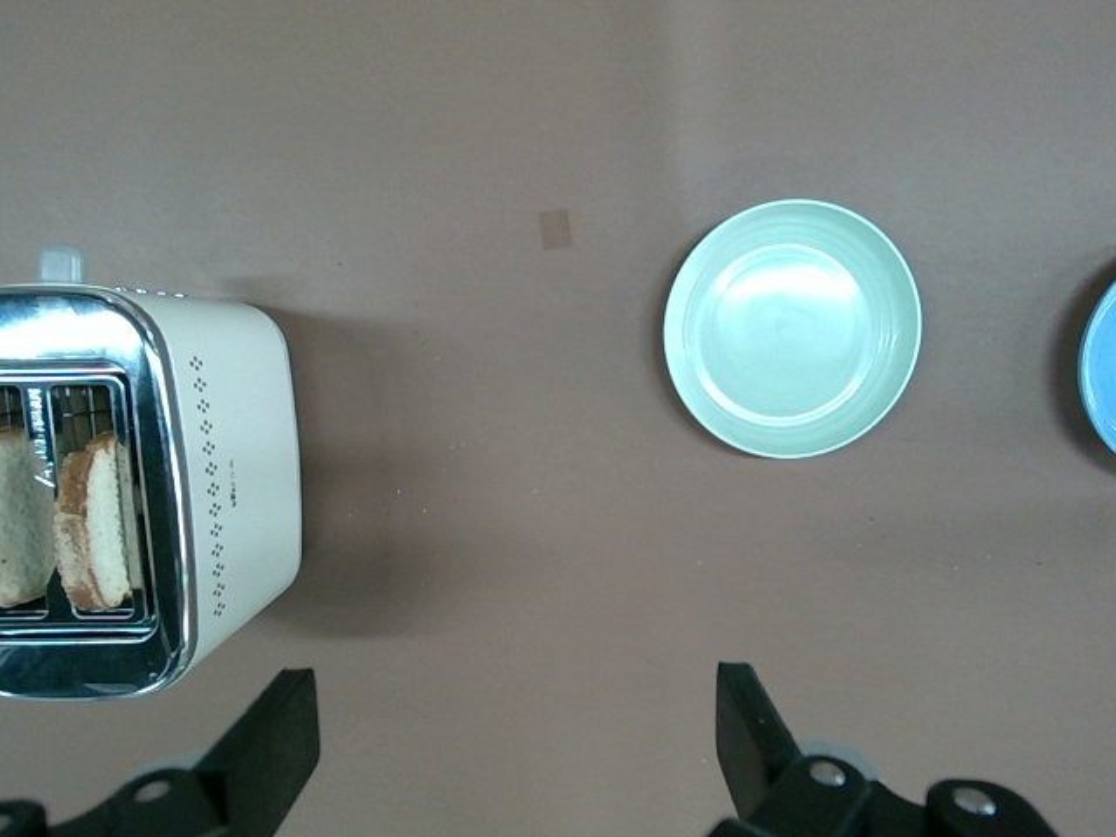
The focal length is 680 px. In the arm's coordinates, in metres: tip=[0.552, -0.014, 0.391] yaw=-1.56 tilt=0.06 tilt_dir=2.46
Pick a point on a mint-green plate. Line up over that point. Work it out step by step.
Mint-green plate: at (792, 330)
Spot straight below the gripper: (571, 435)
Error right in the image: about 0.178 m
Error up in the image: about 0.082 m
Image right, in the arm's axes = (cos(yaw), sin(yaw)) = (cos(-1.56), sin(-1.56)) = (0.011, -1.000)
Image up, in the arm's axes = (-sin(yaw), cos(yaw)) = (1.000, 0.011)
Move = error right * image right + error up * image up = 0.178 * (0.011, -1.000) + 0.082 * (1.000, 0.011) = (0.084, -0.177) m
New position = tip + move = (0.552, -0.014) + (0.084, -0.177) = (0.636, -0.191) m
Length of the move = sqrt(0.084^2 + (-0.177)^2) = 0.196 m
Lined up before moving (within 0.02 m)? 0.196 >= 0.02, so no
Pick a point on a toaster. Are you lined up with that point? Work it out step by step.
Toaster: at (171, 374)
Spot straight below the gripper: (571, 435)
Error right in the image: about -0.224 m
Error up in the image: about 0.065 m
Image right, in the arm's axes = (cos(yaw), sin(yaw)) = (cos(-1.56), sin(-1.56)) = (0.011, -1.000)
Image up, in the arm's axes = (-sin(yaw), cos(yaw)) = (1.000, 0.011)
Move = error right * image right + error up * image up = -0.224 * (0.011, -1.000) + 0.065 * (1.000, 0.011) = (0.063, 0.225) m
New position = tip + move = (0.552, -0.014) + (0.063, 0.225) = (0.615, 0.211) m
Length of the move = sqrt(0.063^2 + 0.225^2) = 0.234 m
Lined up (within 0.02 m)? 0.234 >= 0.02, so no
